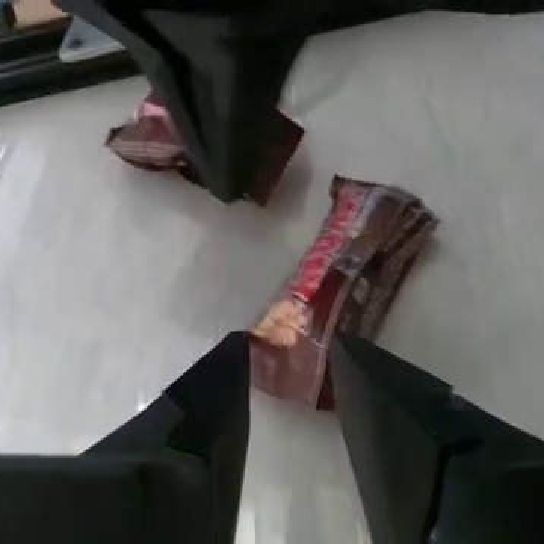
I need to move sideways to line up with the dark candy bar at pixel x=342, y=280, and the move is 1.9 centimeters to the right.
